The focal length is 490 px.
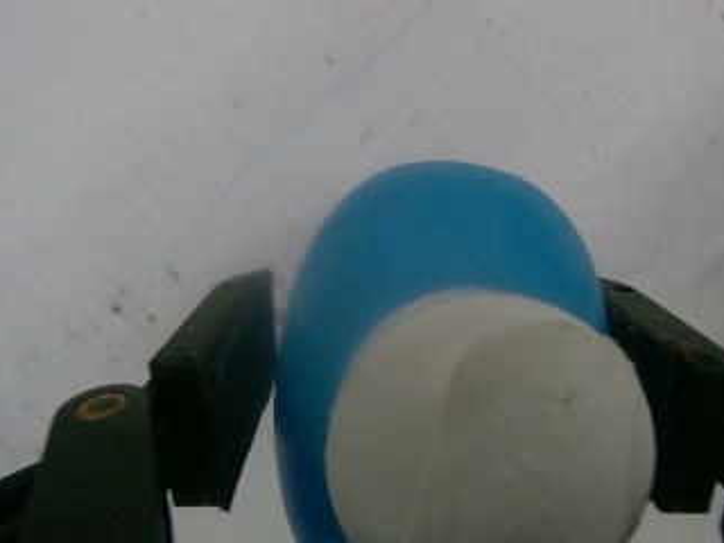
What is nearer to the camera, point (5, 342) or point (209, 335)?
point (209, 335)

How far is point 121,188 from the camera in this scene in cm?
23.3

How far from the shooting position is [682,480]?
0.069 meters

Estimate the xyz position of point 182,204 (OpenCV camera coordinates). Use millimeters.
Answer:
(-85, -32, 233)

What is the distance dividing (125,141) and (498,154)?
0.176 metres

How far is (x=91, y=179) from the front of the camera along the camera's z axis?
0.233 meters

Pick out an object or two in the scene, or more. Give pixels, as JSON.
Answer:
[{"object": "white cap", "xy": [489, 417]}]

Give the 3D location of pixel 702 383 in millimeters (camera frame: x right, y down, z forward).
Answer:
(45, 15, 64)

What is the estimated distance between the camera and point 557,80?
0.229 meters

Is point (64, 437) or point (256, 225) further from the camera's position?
point (256, 225)

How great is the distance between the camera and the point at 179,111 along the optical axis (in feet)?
0.757

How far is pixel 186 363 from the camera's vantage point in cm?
6.8

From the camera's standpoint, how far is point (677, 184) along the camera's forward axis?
232 mm

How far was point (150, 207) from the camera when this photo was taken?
0.233 m

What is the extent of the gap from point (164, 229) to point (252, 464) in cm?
12.1

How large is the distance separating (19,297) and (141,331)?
61 mm

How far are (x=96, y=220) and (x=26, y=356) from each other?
2.94 inches
